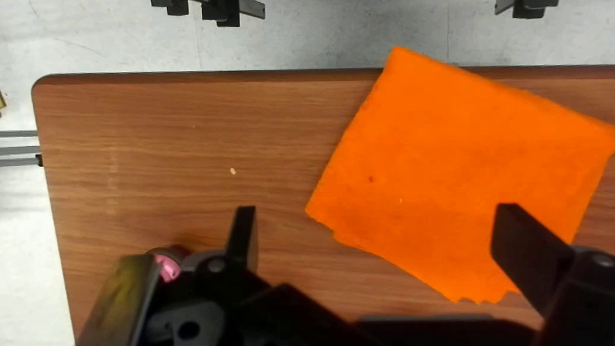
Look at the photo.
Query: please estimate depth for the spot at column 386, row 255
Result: It's roughly 13.3 inches from the lens.
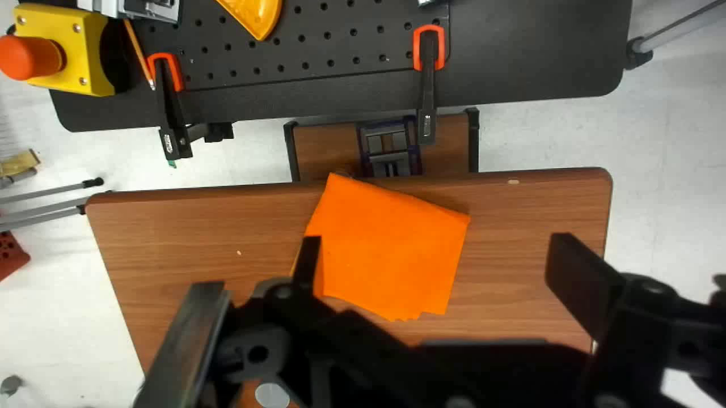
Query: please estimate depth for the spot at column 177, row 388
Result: It's roughly 3.2 inches from the lens.
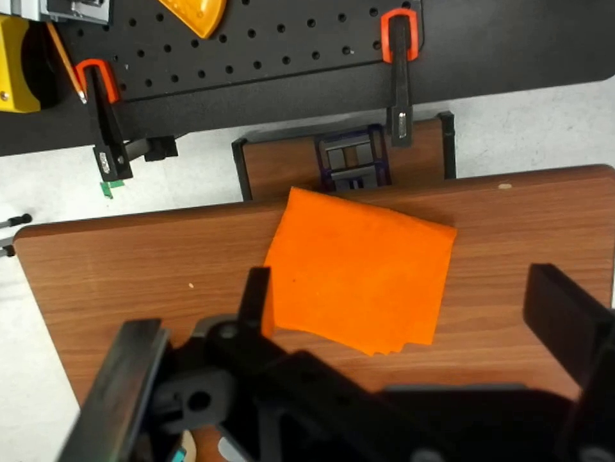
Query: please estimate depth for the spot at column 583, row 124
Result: It's roughly 40.9 inches from the lens.
